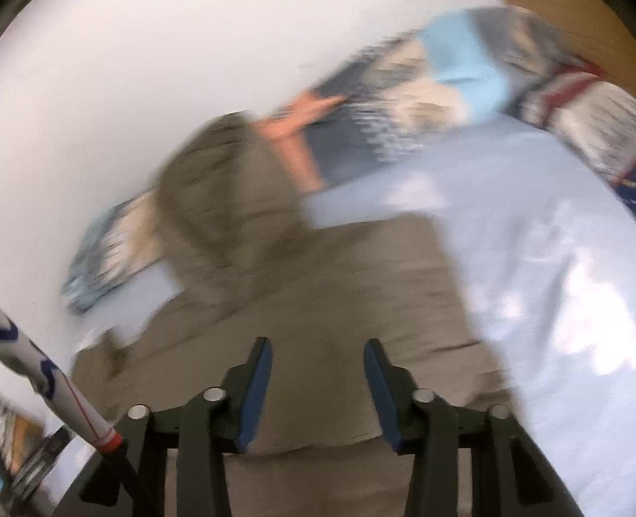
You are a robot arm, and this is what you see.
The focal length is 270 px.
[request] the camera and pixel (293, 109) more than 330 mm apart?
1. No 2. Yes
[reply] 2. Yes
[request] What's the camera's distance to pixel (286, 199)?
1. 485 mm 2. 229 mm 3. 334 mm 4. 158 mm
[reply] 3. 334 mm
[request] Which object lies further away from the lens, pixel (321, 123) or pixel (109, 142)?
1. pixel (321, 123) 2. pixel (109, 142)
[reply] 2. pixel (109, 142)
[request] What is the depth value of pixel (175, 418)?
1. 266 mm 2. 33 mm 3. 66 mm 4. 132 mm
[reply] 3. 66 mm
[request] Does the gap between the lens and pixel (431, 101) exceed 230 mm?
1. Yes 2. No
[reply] 1. Yes
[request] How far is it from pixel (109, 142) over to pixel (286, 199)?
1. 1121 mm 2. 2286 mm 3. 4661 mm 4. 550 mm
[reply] 1. 1121 mm
